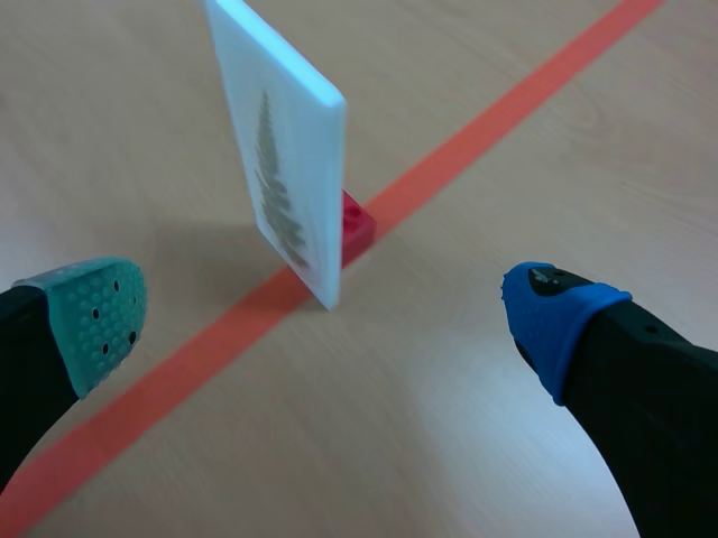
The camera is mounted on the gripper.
- How far away does the spot at pixel column 94, row 406 sit from the point where this was shot? Reply in plain English.
- I'd estimate 18.2 cm.
- I'm wondering how far the spot at pixel column 64, row 196 is from the card at column 275, row 157. Reply in plain English.
- 16.2 cm
- What's farther from the viewpoint: the card at column 275, row 157 or the spot at pixel column 137, row 299? Reply in plain English.
- The card at column 275, row 157, I'd say.
- What's the range from the camera to the spot at pixel column 514, row 225? Reply in plain English.
- It's 22.6 cm away.
- From where this photo was taken, how far away is the spot at pixel column 93, row 400? Reply in plain English.
- The spot at pixel column 93, row 400 sits about 18.3 cm away.
- quick check: the spot at pixel column 461, row 497 or the spot at pixel column 64, row 196 closer to cam? Reply in plain English.
- Looks like the spot at pixel column 461, row 497.
